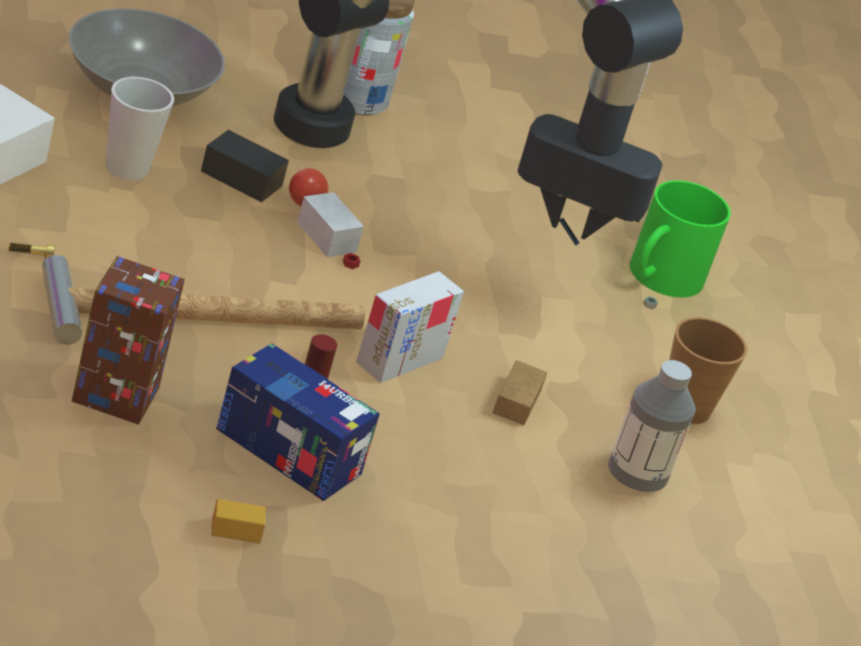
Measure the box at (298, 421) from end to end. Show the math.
Real size ≈ 15.1 cm
Edges: (230, 376), (363, 465)
Size in the image = √((363 − 230)² + (465 − 376)²) = 160 px
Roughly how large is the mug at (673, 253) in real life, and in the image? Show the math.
Real size ≈ 12.8 cm
Edges: (660, 292), (699, 185)
Size in the image = √((699 − 660)² + (292 − 185)²) = 114 px
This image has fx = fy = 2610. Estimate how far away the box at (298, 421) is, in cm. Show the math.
Distance = focal length × real size ÷ size in the image = 2610 × 15.1 ÷ 160 = 246.3 cm
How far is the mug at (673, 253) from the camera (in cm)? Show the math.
Distance = focal length × real size ÷ size in the image = 2610 × 12.8 ÷ 114 = 293.1 cm
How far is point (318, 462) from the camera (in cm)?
241.1
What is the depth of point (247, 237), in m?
2.742
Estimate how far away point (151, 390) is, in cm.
245.3
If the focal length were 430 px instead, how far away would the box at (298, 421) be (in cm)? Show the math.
Distance = focal length × real size ÷ size in the image = 430 × 15.1 ÷ 160 = 40.6 cm
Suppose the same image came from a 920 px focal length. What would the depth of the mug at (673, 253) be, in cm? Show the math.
Distance = focal length × real size ÷ size in the image = 920 × 12.8 ÷ 114 = 103.3 cm
